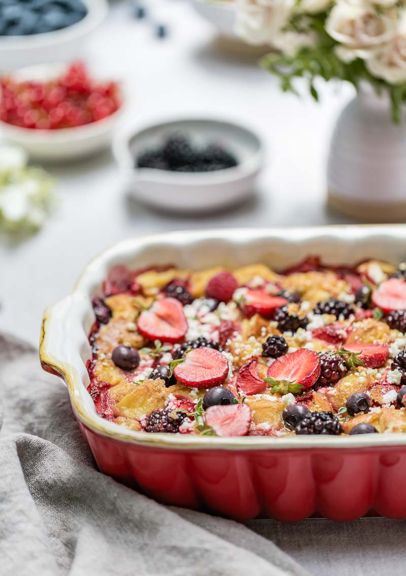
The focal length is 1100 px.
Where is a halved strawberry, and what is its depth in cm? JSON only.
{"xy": [203, 368], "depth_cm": 66.2}
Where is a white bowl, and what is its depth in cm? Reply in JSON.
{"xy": [189, 182], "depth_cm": 88.3}
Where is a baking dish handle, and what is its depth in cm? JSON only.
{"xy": [65, 335], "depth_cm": 66.4}
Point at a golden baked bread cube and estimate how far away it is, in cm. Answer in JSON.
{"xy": [142, 400], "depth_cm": 64.3}
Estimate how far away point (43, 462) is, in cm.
64.0
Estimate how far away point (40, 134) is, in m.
0.97
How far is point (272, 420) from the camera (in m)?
0.63
